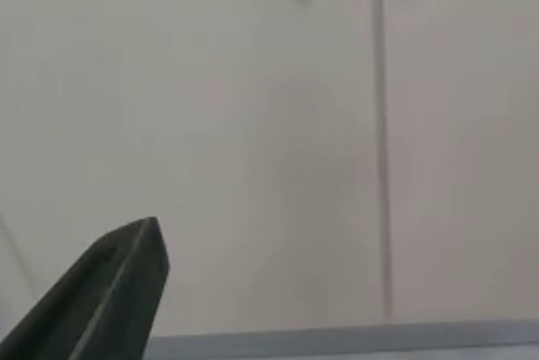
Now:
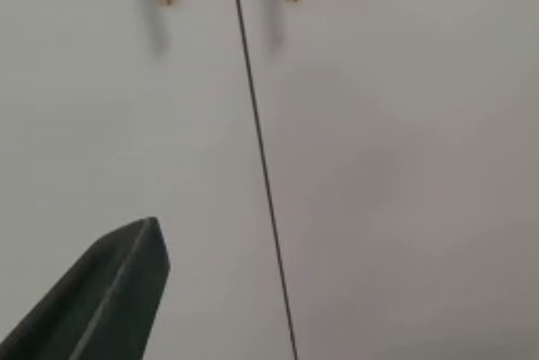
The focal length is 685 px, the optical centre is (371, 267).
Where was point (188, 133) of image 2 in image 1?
[320, 71]
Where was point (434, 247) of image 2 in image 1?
[524, 179]
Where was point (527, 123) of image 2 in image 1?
out of view
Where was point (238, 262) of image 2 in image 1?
[349, 194]
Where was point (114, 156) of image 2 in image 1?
[253, 93]
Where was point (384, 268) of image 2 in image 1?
[477, 200]
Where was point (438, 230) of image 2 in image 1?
[529, 163]
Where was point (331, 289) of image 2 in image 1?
[428, 221]
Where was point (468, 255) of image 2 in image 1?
out of view
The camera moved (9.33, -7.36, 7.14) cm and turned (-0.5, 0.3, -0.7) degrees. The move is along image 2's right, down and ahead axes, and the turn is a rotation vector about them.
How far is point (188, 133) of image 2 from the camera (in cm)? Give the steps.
Match in image 1: (320, 71)
Lens distortion: small
Without the rotation = (320, 71) rotated by (0.5, -0.3, 0.7) degrees = (319, 64)
Disparity in x = 319 − 188 = 131 px
Pixels from centre = 319 − 371 = -52 px
Depth = (focal length × move right − pixels from centre × move ahead) / disparity = (685 × 9.33 − (-52) × 7.14) / 131 = (6391.05 − (-371.28)) / 131 = 6762.33 / 131 = 51.6 cm
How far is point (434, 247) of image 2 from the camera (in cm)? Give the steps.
Match in image 1: (524, 179)
Lens distortion: small
Without the rotation = (524, 179) rotated by (0.5, -0.3, 0.7) degrees = (522, 175)
Disparity in x = 522 − 434 = 88 px
Pixels from centre = 522 − 371 = 151 px
Depth = (focal length × move right − pixels from centre × move ahead) / disparity = (685 × 9.33 − 151 × 7.14) / 88 = (6391.05 − 1078.14) / 88 = 5312.91 / 88 = 60.4 cm
